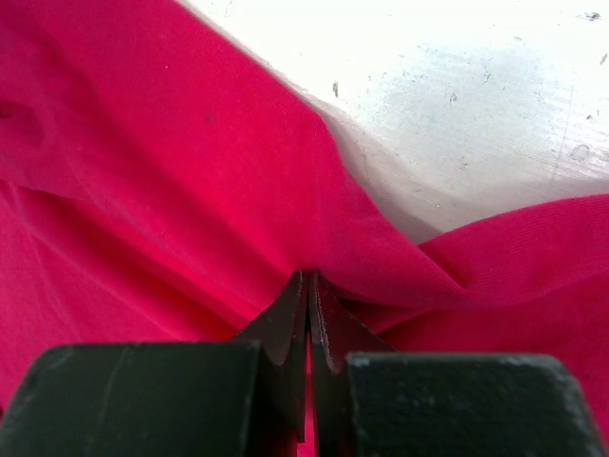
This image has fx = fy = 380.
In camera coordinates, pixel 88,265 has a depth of 185 mm.
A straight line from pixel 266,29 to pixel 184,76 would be 40 mm long.
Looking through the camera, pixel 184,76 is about 150 mm away.
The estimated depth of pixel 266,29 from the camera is 134 mm.
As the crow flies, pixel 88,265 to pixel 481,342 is 181 mm.
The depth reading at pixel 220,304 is 169 mm.
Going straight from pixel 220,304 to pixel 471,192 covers 114 mm.
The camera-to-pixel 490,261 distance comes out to 115 mm.
